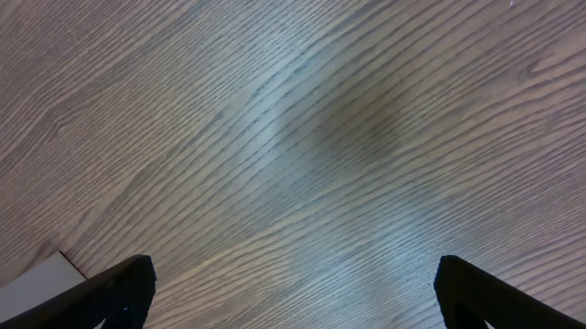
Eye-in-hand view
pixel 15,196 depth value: 329 mm.
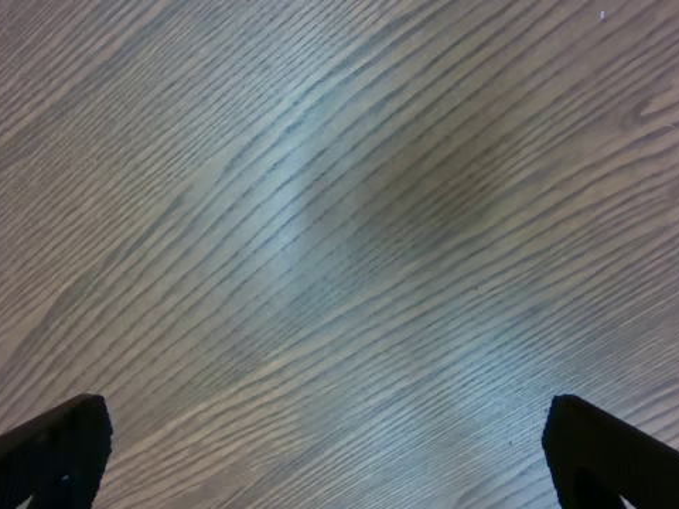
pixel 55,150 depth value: 281 mm.
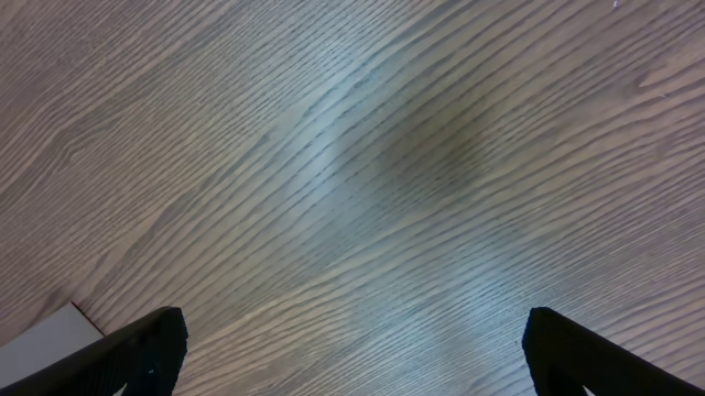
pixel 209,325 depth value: 334 mm.
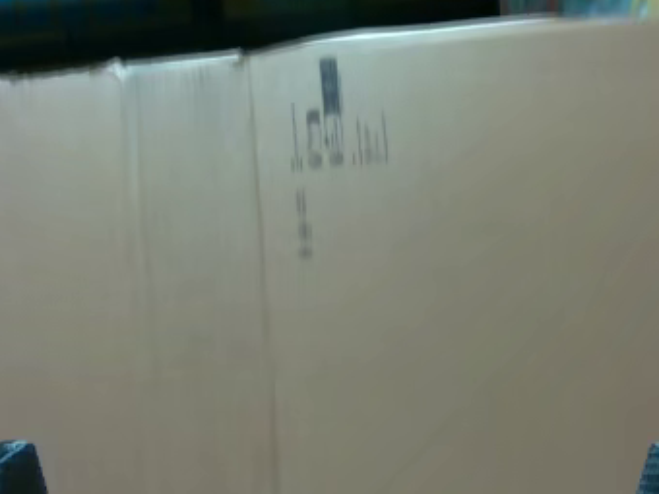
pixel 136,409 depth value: 701 mm.
